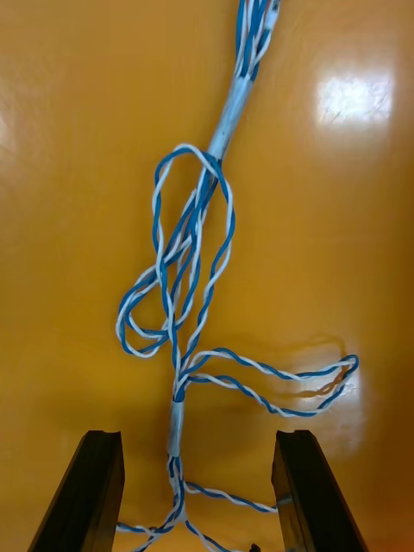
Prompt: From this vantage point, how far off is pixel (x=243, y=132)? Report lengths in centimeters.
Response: Around 8.6 centimeters.

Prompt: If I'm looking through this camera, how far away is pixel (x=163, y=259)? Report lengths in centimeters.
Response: Pixel (x=163, y=259) sits about 8.9 centimeters away.

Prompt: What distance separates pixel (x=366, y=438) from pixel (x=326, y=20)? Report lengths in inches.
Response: Roughly 5.2 inches.

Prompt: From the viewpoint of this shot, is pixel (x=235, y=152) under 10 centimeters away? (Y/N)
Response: Y

